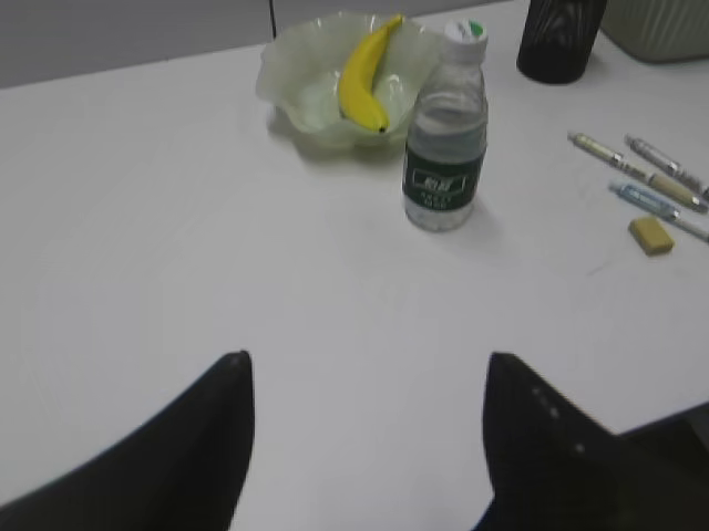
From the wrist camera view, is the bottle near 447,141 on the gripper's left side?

No

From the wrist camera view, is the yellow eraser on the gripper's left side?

No

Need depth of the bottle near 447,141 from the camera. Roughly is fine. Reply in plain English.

Maybe 0.41 meters.

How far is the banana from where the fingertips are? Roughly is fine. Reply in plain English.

Around 0.44 meters, I'd say.

